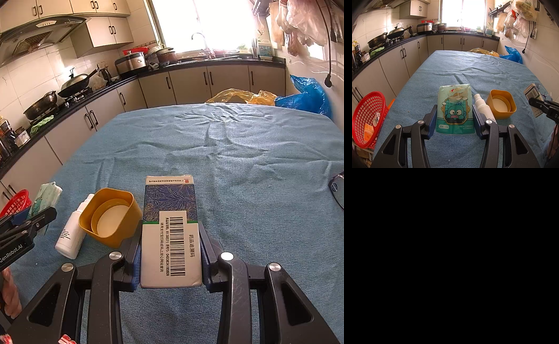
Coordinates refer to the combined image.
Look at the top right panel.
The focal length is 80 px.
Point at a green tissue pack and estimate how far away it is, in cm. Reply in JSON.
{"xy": [455, 110], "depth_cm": 10.1}
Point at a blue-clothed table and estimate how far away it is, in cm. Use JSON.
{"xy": [468, 72], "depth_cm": 27.7}
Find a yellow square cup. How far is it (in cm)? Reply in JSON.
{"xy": [501, 103], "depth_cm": 16.6}
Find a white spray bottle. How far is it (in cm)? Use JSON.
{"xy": [484, 110], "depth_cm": 13.5}
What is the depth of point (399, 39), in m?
0.845
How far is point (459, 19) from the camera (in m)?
1.309
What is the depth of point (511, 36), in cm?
74.5
